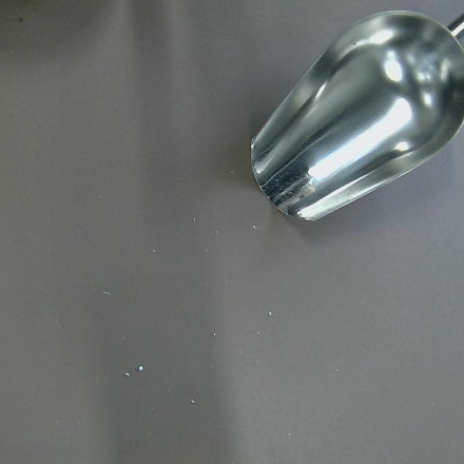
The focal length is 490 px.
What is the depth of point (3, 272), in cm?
36.4
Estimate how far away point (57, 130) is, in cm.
36.2
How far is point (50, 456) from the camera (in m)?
0.360
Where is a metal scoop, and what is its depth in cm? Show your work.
Position in the image: (361, 116)
Endpoints: (335, 39), (442, 146)
Apparent size = √((442 - 335)² + (146 - 39)²) = 151 px
True size ≈ 9.6 cm
Distance from the camera = focal length × true size / apparent size = 490 × 9.6 / 151 = 31.2 cm
